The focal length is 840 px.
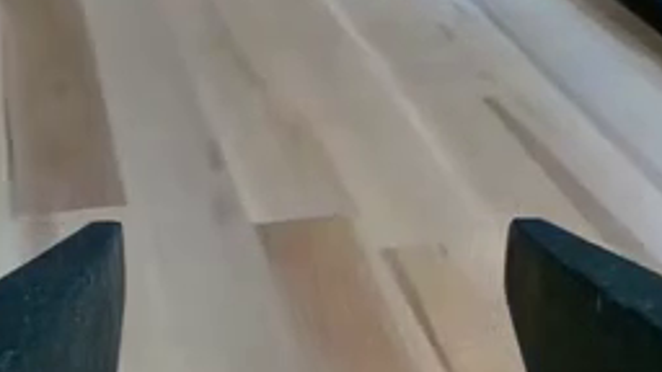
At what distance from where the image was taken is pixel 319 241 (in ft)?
1.051

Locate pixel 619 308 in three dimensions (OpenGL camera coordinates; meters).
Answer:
(0.027, -0.011, -0.083)

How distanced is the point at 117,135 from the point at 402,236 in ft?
0.414

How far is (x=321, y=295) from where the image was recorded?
11.79 inches

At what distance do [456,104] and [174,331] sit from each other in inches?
7.60

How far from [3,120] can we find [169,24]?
11.5cm

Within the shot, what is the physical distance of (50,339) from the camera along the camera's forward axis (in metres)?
0.077

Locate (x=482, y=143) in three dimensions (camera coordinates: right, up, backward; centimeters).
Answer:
(6.7, 2.0, -38.6)

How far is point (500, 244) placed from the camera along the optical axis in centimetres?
33.5

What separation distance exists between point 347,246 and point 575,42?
0.747ft

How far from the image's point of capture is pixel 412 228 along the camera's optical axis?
0.334 m

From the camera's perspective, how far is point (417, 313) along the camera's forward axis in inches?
11.82

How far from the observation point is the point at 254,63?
41.3 centimetres

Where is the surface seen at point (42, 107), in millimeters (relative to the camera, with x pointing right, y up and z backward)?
(-128, 35, -359)

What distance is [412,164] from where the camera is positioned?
1.203 ft

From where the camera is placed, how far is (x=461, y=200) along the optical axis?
1.156ft
